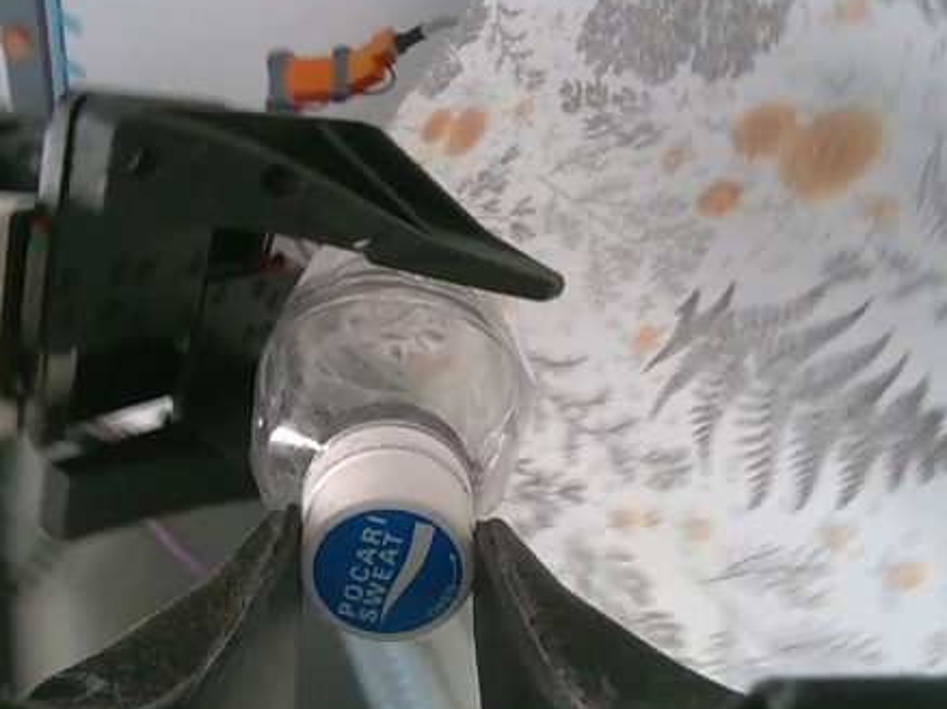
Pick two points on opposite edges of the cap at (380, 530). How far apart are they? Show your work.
True span ≈ 2.7 cm
Edges: (303, 530), (472, 530)
Span in the image = 472 - 303 = 169 px
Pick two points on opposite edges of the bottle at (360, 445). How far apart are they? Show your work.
True span ≈ 5.7 cm
Edges: (255, 414), (504, 489)
Span in the image = √((504 - 255)² + (489 - 414)²) = 260 px
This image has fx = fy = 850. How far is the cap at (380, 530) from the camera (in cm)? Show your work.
Distance from the camera = focal length × true span / span in the image = 850 × 2.7 / 169 = 13.6 cm
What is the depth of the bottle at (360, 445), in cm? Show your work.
Distance from the camera = focal length × true span / span in the image = 850 × 5.7 / 260 = 18.6 cm
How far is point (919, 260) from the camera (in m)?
0.353
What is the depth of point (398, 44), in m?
0.738
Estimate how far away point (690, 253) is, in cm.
44.1
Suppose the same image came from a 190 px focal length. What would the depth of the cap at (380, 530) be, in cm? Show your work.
Distance from the camera = focal length × true span / span in the image = 190 × 2.7 / 169 = 3.0 cm
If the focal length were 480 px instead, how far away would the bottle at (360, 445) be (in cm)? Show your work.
Distance from the camera = focal length × true span / span in the image = 480 × 5.7 / 260 = 10.5 cm
